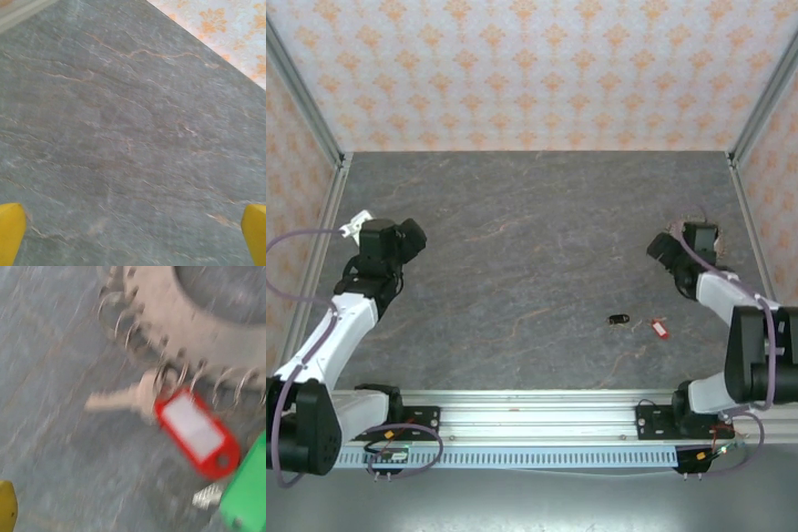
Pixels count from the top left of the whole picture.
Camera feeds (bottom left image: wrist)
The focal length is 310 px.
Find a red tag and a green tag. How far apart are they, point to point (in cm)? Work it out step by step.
Red tag: at (196, 433), depth ≈ 14.3 cm
Green tag: at (264, 481), depth ≈ 12.7 cm
Offset across the image ≈ 3.0 cm
Depth offset = 14.3 − 12.7 = 1.6 cm
Straight-line distance = √(offset across the image² + depth offset²) = √(3.0² + 1.6²) = 3.4 cm
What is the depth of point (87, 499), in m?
0.161
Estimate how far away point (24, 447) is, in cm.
18.3
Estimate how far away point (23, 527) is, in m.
0.172
